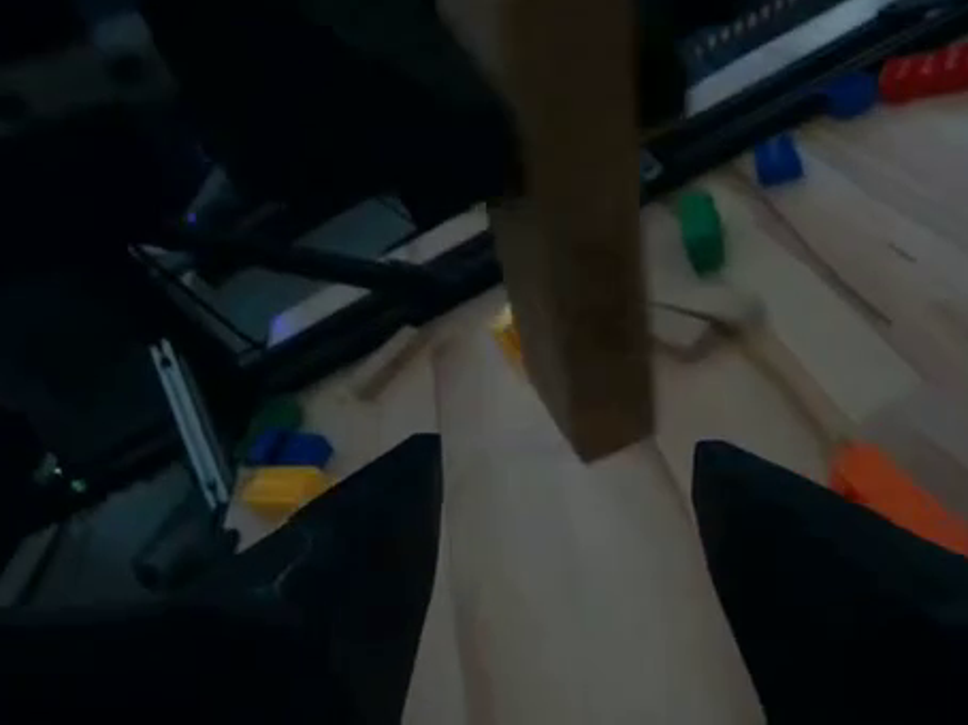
[request] What's the approach distance from the fingertips to the green brick at [700, 220] in millimeters?
[reply] around 394 mm
[request] lateral delta fingertips to the green brick at [700, 220]
(Unit: millimeters)
[reply] right 123 mm
